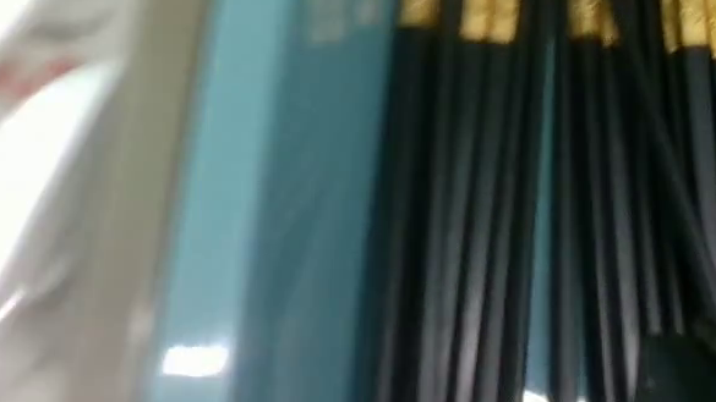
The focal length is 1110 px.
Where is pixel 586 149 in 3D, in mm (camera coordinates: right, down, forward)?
(59, -13, 287)

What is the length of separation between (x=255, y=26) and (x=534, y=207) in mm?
96

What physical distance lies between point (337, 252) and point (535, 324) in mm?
55

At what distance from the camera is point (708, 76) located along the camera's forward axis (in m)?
0.288

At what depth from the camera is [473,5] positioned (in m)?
0.302

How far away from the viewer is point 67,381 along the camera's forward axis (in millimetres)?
204

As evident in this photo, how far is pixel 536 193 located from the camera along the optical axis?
284 millimetres

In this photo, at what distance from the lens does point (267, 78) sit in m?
0.219

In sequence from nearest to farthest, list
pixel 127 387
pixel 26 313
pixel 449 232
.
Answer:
pixel 127 387
pixel 26 313
pixel 449 232

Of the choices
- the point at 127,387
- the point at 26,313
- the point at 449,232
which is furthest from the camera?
the point at 449,232

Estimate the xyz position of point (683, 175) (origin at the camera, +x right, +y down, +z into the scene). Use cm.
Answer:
(8.3, -0.7, 28.2)

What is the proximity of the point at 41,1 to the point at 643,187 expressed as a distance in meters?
0.153

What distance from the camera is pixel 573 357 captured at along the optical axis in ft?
0.889

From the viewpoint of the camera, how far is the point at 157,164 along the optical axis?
0.214 m

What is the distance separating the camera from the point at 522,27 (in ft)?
0.986

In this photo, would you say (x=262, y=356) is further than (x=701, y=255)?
No

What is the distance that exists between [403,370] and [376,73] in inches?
2.98

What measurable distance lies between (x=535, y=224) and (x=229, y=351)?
10.9 centimetres

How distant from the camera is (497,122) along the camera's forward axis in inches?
11.42

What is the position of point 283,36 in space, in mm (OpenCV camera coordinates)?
(-15, -33, 222)

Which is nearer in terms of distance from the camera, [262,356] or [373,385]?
[262,356]

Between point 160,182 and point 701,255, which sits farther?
point 701,255

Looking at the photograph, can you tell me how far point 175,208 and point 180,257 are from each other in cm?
1.0
